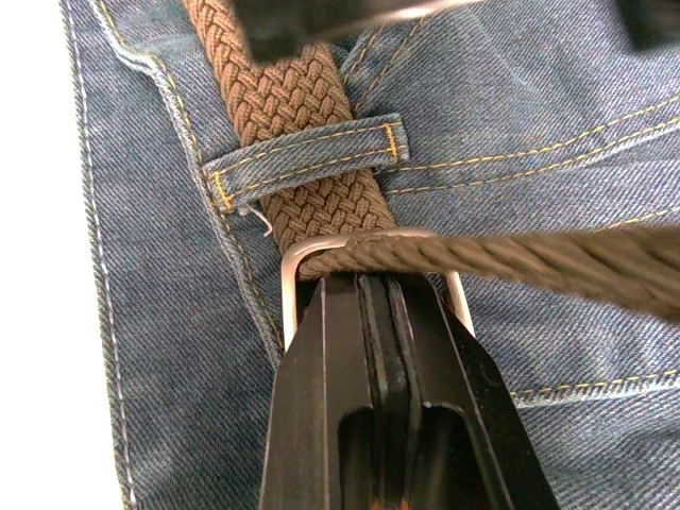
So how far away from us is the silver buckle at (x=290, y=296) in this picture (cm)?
9.1cm.
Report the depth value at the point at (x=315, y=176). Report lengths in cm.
10.5cm.
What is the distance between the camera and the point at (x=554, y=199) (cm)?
11.3cm.
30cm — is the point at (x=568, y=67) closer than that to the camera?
Yes.
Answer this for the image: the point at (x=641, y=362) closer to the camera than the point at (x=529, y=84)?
Yes.
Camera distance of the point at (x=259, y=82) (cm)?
11.1cm.
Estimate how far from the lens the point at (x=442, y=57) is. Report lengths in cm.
12.2cm.
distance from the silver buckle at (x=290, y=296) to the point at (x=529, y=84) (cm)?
9.8cm.
